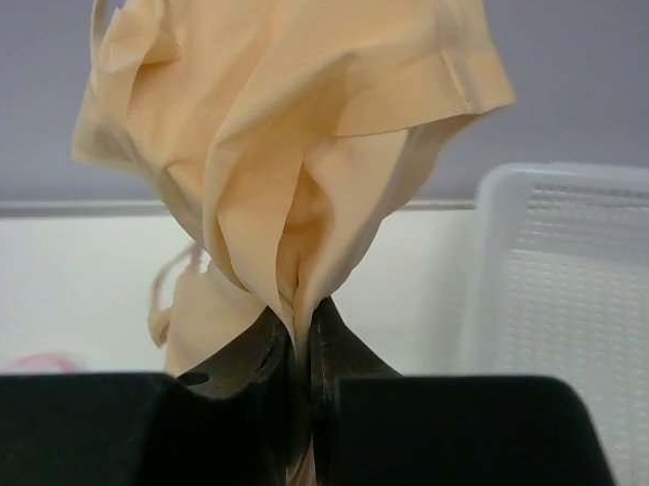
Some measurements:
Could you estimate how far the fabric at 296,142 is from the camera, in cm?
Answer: 10.8 cm.
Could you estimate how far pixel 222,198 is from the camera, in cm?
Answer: 11.0 cm.
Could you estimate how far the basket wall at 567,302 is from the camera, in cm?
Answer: 42.4 cm.
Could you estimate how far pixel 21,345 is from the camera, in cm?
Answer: 50.0 cm.
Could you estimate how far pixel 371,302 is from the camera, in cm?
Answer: 46.2 cm.
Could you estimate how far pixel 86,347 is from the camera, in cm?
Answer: 48.7 cm.
